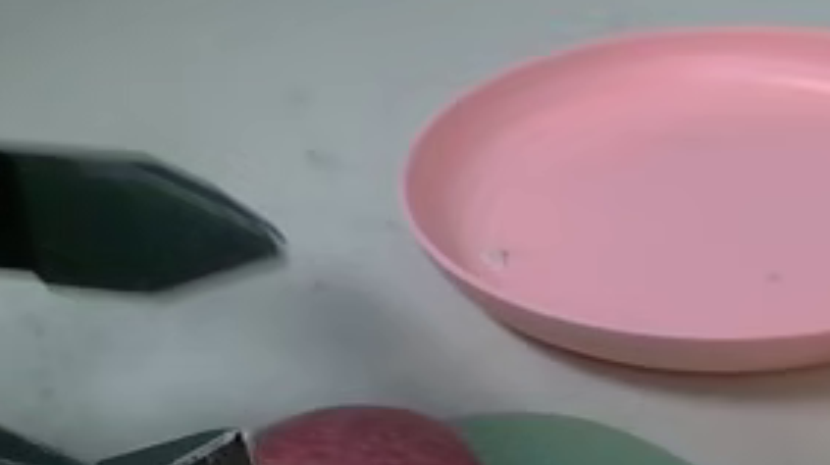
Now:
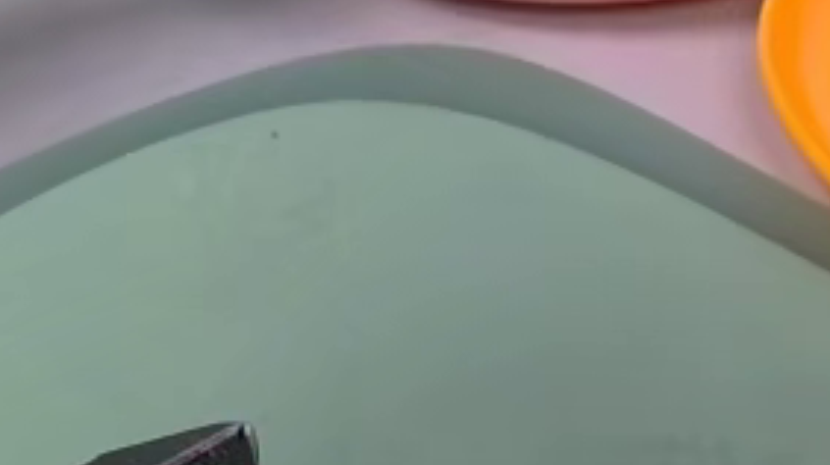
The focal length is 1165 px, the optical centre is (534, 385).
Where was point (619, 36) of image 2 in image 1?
[740, 414]
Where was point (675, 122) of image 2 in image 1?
out of view
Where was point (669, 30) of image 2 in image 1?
[791, 410]
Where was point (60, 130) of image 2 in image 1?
out of view
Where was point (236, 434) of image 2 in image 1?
on the gripper
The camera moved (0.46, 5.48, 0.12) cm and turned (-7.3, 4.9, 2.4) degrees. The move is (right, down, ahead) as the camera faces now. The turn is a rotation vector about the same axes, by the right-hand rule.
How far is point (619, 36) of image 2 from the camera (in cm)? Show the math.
Same point in image 1: (740, 414)
Lens distortion: small
Corrected for the turn = (740, 414) rotated by (7.3, -4.9, -2.4) degrees = (637, 259)
Shift in y = 259 - 36 = 223 px
Pixels from centre = 259 - 385 = -126 px
Depth = (focal length · move down - pixels from centre · move ahead) / shift = (1165 · 5.48 - (-126) · 0.12) / 223 = (6384.2 - (-15.12)) / 223 = 6399.32 / 223 = 28.7 cm
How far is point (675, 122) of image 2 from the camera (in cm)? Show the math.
Same point in image 1: out of view, so can't triangulate
Depth by eye ≈ 25.6 cm
